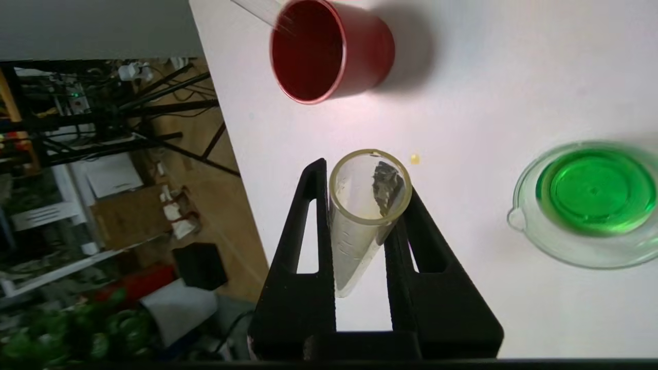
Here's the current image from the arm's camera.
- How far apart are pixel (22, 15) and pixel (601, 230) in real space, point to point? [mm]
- 784 millimeters
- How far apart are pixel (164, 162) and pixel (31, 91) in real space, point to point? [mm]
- 895 millimeters
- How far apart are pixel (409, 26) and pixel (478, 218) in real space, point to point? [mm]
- 188 millimeters
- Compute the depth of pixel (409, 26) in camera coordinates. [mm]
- 301 millimeters
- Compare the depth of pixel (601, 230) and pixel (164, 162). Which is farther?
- pixel (164, 162)
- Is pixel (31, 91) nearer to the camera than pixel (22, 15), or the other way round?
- pixel (22, 15)
